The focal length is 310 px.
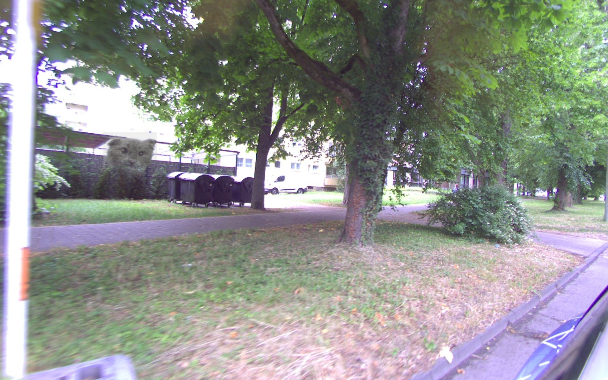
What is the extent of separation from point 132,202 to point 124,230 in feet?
24.0

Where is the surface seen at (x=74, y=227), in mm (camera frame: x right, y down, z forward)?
(-5210, 907, 7264)

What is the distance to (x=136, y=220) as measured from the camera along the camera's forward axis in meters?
8.92

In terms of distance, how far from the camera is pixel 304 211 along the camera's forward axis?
44.4ft

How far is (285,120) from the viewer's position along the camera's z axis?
1428cm

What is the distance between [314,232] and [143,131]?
57.9 metres

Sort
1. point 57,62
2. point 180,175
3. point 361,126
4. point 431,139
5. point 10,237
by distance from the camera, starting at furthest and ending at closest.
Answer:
point 180,175 → point 431,139 → point 10,237 → point 361,126 → point 57,62

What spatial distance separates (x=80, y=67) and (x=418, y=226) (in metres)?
9.51

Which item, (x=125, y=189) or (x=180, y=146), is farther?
(x=125, y=189)

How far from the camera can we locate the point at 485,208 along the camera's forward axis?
8673mm

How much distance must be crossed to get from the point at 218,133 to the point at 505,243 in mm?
10662

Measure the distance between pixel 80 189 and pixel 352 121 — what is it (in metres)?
13.4

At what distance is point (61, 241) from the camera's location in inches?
227

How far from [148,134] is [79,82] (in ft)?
201

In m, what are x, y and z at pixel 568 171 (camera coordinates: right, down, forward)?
(17.79, -0.96, 20.85)

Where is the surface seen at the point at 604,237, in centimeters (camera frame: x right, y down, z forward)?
(1059, 170, 1093)

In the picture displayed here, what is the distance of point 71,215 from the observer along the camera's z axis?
28.8ft

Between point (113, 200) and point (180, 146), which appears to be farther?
point (113, 200)

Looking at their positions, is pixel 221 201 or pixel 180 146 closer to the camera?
pixel 180 146

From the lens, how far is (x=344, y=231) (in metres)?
5.80

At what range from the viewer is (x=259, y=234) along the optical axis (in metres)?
7.30

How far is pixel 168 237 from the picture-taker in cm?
643

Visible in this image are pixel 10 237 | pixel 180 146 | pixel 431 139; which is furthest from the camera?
pixel 180 146
